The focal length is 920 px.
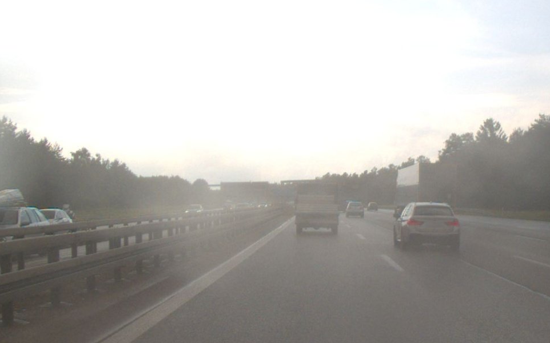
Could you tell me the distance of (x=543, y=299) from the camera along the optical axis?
14.6m

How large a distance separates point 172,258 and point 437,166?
39.3 m

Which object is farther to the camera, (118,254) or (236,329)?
(118,254)

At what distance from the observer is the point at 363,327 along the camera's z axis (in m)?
11.2

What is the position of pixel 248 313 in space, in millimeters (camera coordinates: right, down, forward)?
(-362, 1851, 12593)

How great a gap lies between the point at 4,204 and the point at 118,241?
11.8 metres

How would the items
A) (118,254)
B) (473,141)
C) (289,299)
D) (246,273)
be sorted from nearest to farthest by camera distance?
(289,299) < (118,254) < (246,273) < (473,141)

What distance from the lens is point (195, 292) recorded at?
610 inches

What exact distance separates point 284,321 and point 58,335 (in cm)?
279

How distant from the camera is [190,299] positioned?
14374 millimetres

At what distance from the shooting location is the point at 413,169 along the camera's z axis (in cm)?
6048

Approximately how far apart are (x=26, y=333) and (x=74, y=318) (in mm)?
1410

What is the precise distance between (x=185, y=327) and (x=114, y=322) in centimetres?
104

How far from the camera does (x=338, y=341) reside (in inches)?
406

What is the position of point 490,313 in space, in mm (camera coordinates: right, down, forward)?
(3039, 1903, 12785)

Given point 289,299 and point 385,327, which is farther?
point 289,299

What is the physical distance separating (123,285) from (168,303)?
10.9ft

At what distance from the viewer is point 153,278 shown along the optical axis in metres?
18.5

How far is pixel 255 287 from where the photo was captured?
53.3 feet

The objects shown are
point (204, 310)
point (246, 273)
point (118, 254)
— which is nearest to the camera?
point (204, 310)

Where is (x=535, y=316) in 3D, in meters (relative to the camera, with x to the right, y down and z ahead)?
(3.57, 1.90, 12.39)

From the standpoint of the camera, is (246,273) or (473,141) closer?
(246,273)

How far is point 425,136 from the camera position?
198 feet
